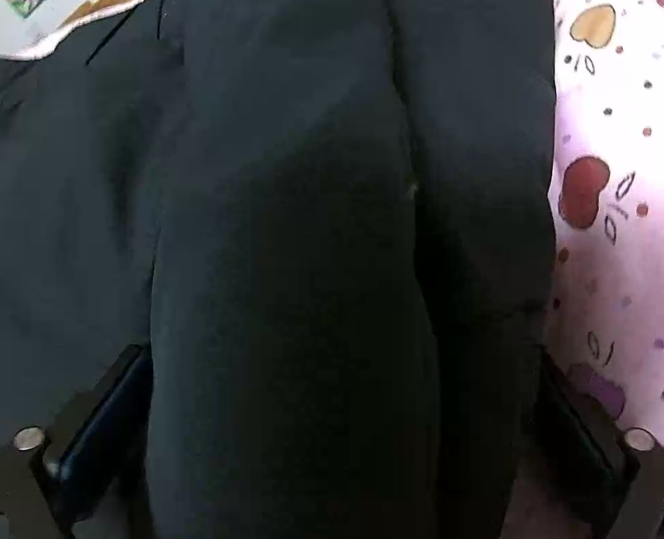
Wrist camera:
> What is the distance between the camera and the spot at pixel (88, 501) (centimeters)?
Approximately 6.5cm
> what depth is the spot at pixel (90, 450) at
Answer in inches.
Approximately 2.7in
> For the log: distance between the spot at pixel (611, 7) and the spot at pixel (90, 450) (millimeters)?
Approximately 168mm
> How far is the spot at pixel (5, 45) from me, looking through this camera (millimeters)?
Approximately 831mm
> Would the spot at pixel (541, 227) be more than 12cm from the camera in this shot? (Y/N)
N
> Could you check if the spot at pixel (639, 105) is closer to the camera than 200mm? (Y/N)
Y
